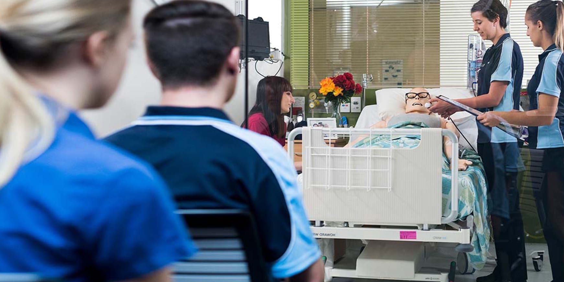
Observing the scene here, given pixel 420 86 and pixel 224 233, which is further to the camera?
pixel 420 86

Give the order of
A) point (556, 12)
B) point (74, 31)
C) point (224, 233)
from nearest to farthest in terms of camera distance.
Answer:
point (74, 31)
point (224, 233)
point (556, 12)

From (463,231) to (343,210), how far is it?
544 millimetres

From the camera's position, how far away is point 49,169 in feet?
2.12

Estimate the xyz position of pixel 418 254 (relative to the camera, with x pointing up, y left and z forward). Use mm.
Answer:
(-560, -673, 3074)

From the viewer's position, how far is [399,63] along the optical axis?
2.87 metres

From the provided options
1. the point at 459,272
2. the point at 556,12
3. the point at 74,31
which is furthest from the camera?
the point at 459,272

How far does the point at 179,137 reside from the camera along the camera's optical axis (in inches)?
45.0

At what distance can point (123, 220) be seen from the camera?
0.65 metres

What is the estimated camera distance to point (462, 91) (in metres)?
2.79

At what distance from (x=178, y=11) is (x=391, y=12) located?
71.8 inches

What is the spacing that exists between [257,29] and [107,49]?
213cm

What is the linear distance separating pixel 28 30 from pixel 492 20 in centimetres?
237

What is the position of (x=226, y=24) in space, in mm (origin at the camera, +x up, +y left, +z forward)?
(239, 114, 1283)

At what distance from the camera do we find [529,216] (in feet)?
9.22

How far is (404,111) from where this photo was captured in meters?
2.88

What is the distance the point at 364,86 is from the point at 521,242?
1.02 m

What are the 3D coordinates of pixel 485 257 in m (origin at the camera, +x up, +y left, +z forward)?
(-0.55, -0.96, 2.93)

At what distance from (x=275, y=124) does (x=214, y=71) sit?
5.81ft

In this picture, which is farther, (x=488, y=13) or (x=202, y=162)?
(x=488, y=13)

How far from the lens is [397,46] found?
2.89 metres

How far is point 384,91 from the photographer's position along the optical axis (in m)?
2.91

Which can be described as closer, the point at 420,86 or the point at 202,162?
the point at 202,162
